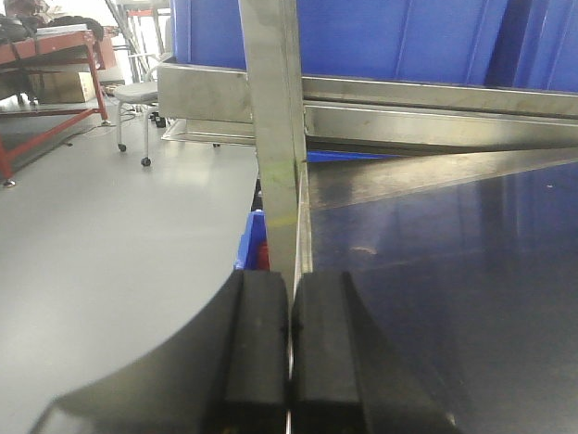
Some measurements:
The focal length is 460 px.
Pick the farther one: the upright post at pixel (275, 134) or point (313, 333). the upright post at pixel (275, 134)
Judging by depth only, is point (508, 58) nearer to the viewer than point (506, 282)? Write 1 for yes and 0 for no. 0
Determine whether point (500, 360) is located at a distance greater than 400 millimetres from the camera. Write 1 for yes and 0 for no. 0
